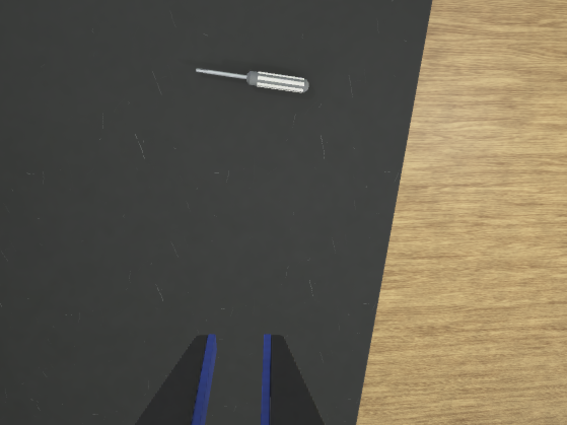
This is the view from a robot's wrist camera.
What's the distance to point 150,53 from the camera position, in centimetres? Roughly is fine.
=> ~36 cm
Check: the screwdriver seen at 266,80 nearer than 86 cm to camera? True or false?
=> true
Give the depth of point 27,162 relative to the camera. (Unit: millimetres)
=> ~394 mm
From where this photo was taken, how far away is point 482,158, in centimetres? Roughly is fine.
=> ~129 cm
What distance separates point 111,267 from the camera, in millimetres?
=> ~460 mm
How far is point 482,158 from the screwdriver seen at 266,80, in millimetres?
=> ~1139 mm
